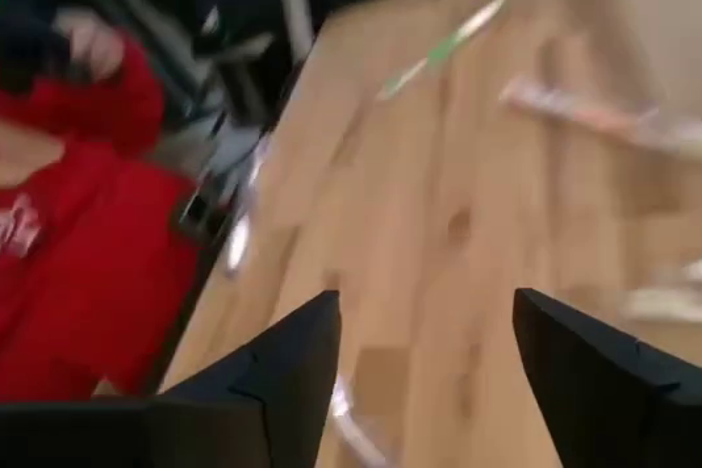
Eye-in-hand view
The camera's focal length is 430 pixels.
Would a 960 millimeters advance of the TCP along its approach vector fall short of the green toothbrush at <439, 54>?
no
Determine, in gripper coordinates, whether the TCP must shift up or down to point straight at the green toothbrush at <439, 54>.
up
